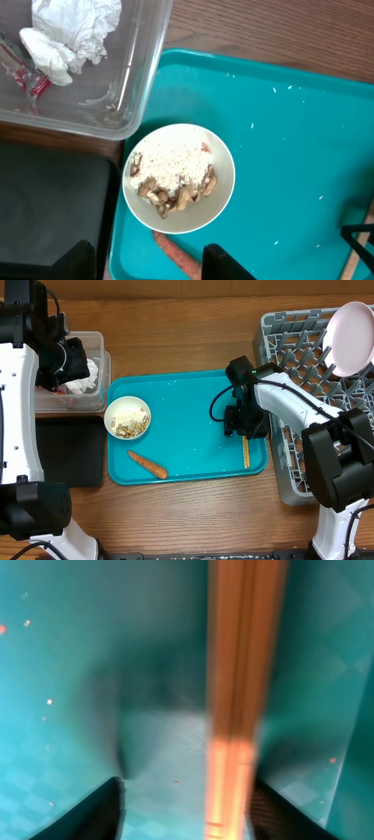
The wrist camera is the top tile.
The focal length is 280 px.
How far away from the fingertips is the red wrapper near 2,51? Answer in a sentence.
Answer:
Measured at the fingertips, my distance to the red wrapper near 2,51 is 20.9 cm.
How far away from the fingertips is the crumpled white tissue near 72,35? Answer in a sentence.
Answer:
Measured at the fingertips, my distance to the crumpled white tissue near 72,35 is 22.5 cm.
